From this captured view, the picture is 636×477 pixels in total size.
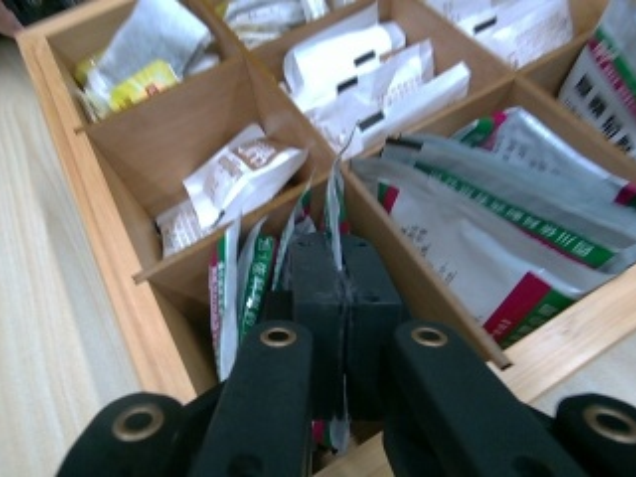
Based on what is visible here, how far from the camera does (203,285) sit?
13.9cm

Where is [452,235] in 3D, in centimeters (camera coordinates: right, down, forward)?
(4.1, -0.1, 13.4)

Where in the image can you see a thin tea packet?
(334, 213)

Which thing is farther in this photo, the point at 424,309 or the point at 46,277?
the point at 46,277

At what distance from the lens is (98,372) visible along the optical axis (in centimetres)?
18.2

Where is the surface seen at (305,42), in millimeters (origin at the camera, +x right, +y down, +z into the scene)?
(-5, -80, 177)

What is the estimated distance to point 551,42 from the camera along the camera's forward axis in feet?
0.63

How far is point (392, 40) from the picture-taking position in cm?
18.5

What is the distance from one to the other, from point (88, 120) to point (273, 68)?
7.7 centimetres

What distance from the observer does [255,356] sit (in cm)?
6.5

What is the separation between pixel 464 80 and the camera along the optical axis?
15.4 centimetres

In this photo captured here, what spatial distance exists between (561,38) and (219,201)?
164 mm

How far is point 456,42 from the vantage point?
0.543ft

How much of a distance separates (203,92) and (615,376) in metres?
0.19

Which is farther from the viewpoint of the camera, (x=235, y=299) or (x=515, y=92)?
(x=515, y=92)

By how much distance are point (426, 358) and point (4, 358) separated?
0.20m

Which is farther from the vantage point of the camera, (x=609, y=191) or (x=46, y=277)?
(x=46, y=277)

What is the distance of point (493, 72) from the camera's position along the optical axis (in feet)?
0.51
